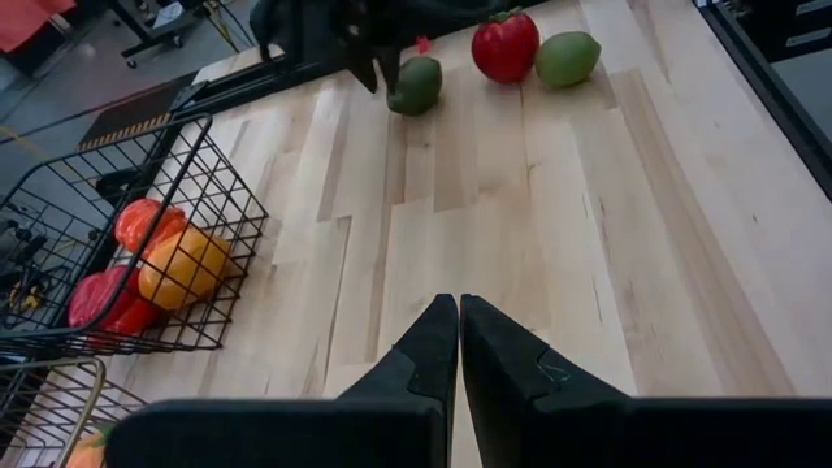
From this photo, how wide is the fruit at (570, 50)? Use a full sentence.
The real-world width of the fruit at (570, 50) is close to 56 mm.

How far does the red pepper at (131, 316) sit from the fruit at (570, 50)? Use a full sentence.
Measured in 3D, the distance from the fruit at (570, 50) to the red pepper at (131, 316) is 487 mm.

